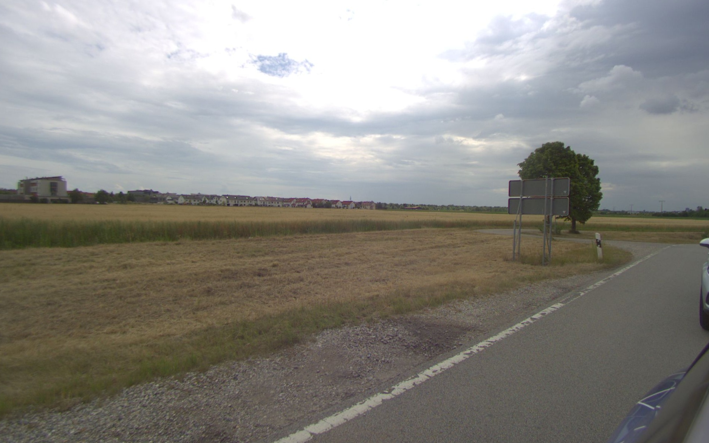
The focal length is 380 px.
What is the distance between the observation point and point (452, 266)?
1134 centimetres

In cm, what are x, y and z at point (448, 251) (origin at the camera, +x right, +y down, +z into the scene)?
(400, 122, 1603)

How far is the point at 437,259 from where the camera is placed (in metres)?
13.7

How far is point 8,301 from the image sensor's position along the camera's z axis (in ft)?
19.9

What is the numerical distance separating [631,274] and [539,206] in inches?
164

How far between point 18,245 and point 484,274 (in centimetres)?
1520

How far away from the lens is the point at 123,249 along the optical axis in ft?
41.5

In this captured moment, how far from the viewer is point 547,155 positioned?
33.5 m

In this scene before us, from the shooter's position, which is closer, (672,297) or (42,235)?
(672,297)

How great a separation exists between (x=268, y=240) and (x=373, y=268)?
868 centimetres

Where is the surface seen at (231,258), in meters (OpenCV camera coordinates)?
(-3.89, 1.13, 11.80)

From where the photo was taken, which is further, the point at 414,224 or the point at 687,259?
the point at 414,224

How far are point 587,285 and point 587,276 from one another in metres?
1.47

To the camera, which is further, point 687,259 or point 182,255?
point 687,259

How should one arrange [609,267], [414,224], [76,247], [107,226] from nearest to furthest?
[609,267] < [76,247] < [107,226] < [414,224]

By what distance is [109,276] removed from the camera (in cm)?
829

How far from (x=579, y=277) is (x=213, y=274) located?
8895 mm

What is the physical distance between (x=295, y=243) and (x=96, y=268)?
8511 mm

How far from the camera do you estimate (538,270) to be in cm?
1051

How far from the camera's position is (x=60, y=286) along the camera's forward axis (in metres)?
7.40

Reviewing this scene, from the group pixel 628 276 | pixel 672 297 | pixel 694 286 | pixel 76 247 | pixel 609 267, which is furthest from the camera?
pixel 76 247

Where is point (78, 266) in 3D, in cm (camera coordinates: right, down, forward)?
(-701, 111, 944)

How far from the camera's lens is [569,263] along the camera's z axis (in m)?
12.3
